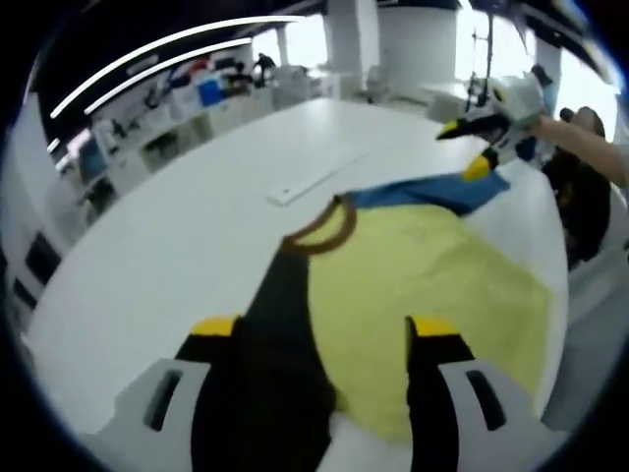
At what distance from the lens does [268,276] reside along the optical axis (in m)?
0.271

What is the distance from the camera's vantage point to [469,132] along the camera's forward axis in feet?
0.836

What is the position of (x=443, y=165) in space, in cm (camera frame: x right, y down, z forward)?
(30.3, -16.1, 44.2)

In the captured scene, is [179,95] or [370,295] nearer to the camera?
[370,295]

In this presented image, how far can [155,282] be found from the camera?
0.882 ft

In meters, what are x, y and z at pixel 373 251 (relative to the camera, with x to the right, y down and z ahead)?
(0.072, 0.029, 0.286)

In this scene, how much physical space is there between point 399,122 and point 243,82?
216.5cm

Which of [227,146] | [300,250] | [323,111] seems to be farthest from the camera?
[323,111]

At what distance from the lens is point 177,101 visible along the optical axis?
1397 millimetres

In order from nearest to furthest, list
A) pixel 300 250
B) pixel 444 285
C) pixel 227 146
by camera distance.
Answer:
pixel 444 285 → pixel 300 250 → pixel 227 146

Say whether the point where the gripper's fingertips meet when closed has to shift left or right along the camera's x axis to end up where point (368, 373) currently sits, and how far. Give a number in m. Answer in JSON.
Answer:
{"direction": "right", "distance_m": 0.050}

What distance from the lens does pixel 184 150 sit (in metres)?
2.966

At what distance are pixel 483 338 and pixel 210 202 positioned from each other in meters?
0.536

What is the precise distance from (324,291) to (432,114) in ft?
7.730

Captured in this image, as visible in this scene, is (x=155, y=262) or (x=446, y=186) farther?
(x=446, y=186)

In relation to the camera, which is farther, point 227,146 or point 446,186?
point 227,146

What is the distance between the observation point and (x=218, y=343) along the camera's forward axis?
0.072 meters

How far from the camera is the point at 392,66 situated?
3.532m

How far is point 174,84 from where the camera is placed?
3.252 meters

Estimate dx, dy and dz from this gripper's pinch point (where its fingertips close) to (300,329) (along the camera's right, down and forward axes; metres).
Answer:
(-0.022, 0.061, 0.092)

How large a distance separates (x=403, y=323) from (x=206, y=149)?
78.4 cm

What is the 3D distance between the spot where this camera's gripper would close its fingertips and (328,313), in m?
0.115

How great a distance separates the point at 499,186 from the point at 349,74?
3.518m

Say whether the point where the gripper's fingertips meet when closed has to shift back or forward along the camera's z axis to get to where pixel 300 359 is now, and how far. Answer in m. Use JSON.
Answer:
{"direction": "forward", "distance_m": 0.066}

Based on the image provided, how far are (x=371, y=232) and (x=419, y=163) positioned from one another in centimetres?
27.1

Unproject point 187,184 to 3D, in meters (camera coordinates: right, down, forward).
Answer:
(-0.372, -0.127, 0.481)

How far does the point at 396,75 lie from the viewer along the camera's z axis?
3.643 metres
